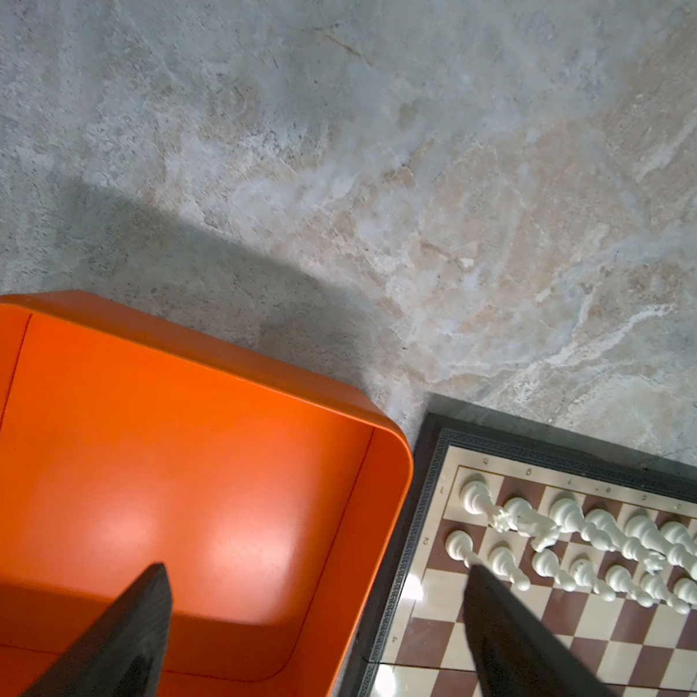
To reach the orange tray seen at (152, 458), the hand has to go left.
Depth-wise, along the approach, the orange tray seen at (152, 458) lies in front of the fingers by 10.2 centimetres.
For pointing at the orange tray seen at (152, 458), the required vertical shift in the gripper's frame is down.
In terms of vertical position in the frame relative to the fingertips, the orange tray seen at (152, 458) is further up.
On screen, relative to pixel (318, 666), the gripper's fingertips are higher.
